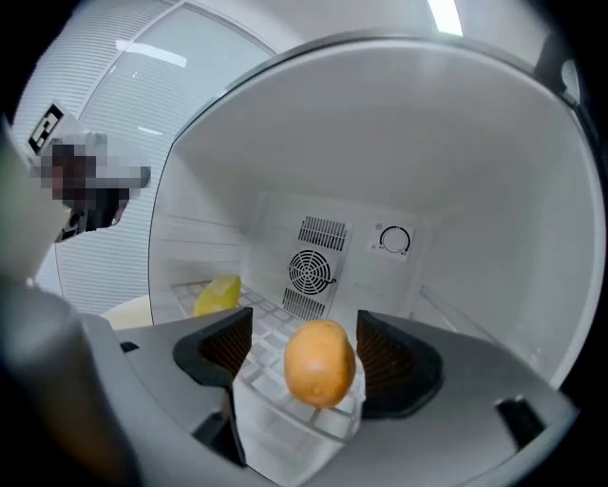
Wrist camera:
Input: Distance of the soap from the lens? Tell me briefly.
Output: I don't see the soap anywhere in the frame.
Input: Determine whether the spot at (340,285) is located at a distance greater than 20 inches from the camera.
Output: no
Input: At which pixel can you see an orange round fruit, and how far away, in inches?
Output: (320,364), 3.8 inches
